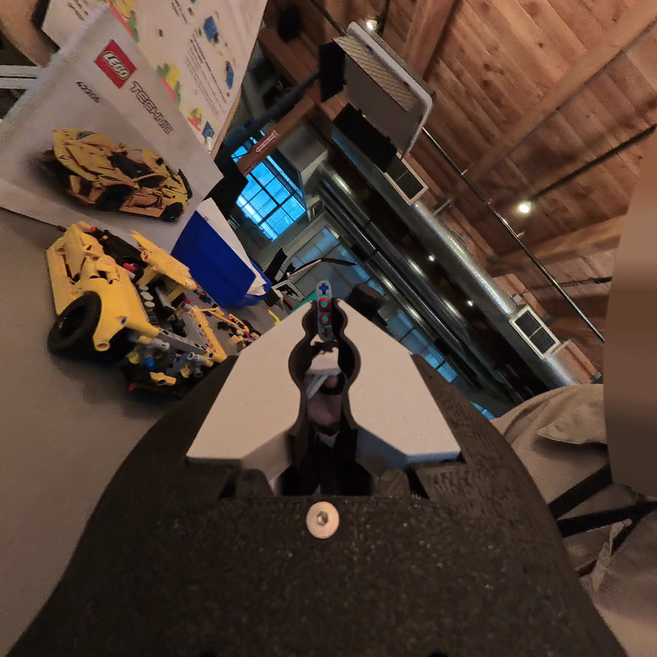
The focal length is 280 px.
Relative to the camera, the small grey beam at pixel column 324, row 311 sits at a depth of 5.4in.
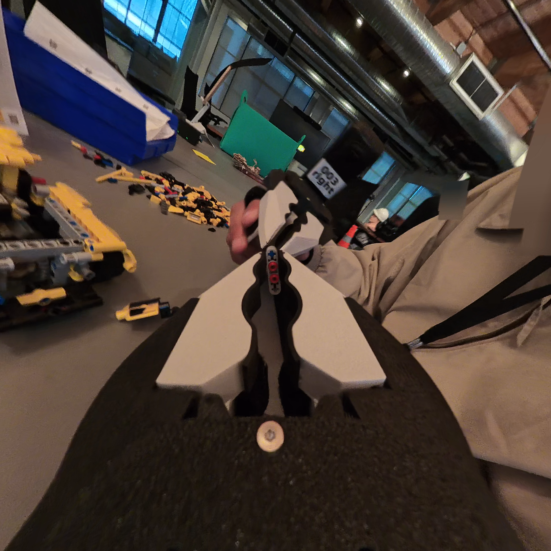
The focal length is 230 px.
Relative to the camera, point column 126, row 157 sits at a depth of 17.0in.
